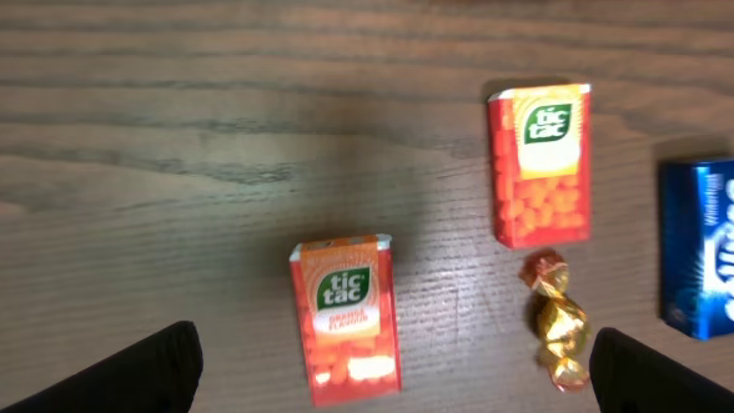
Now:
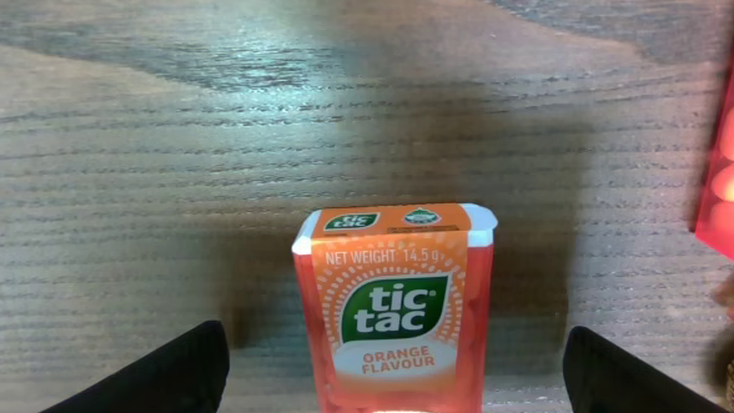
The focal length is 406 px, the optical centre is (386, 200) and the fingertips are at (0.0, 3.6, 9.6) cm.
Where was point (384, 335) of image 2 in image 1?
[339, 304]
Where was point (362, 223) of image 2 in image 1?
[325, 245]
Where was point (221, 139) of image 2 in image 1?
[248, 209]
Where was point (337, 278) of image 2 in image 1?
[313, 273]
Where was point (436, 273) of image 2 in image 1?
[363, 265]
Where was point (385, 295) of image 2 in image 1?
[338, 280]
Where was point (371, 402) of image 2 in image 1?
[336, 348]
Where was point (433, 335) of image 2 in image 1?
[365, 302]
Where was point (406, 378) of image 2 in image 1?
[353, 330]
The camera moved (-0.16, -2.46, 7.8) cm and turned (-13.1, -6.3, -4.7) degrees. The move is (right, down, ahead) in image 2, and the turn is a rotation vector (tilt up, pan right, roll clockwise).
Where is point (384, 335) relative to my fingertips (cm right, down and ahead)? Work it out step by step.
Same point in image 1: (339, 304)
Lens distortion: small
Corrected for the turn = (339, 304) rotated by (13.1, 6.3, 4.7) degrees = (380, 206)
Disparity in y = 206 − 335 = -129 px
Pixels from centre = 206 − 200 = 6 px
Depth = (focal length × move down − pixels from centre × move ahead) / disparity = (406 × (-2.46) − 6 × 7.8) / (-129) = (-998.76 − 46.8) / (-129) = -1045.56 / (-129) = 8.1 cm
Right of the camera = (x − centre x) × depth / focal length = (384 − 386) × 8.1 / 406 = 0.0 cm
Down from the camera = (y − centre y) × depth / focal length = (335 − 200) × 8.1 / 406 = 2.7 cm
From the fingertips = (right, down, depth) − fingertips = (0.0, 2.7, 8.1) − (0.0, 3.6, 9.6) = (0.0, -0.9, -1.5) cm
Between the fingers? maybe
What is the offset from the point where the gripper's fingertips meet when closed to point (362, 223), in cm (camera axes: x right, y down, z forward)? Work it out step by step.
Same point in image 1: (325, 245)
Lens distortion: small
Corrected for the turn = (325, 245) rotated by (13.1, 6.3, 4.7) degrees = (371, 148)
Disparity in y = 148 − 223 = -75 px
Pixels from centre = 148 − 200 = -52 px
Depth = (focal length × move down − pixels from centre × move ahead) / disparity = (406 × (-2.46) − (-52) × 7.8) / (-75) = (-998.76 − (-405.6)) / (-75) = -593.16 / (-75) = 7.9 cm
Right of the camera = (x − centre x) × depth / focal length = (362 − 386) × 7.9 / 406 = -0.5 cm
Down from the camera = (y − centre y) × depth / focal length = (223 − 200) × 7.9 / 406 = 0.4 cm
From the fingertips = (right, down, depth) − fingertips = (-0.5, 0.4, 7.9) − (0.0, 3.6, 9.6) = (-0.5, -3.2, -1.7) cm
Between the fingers? no
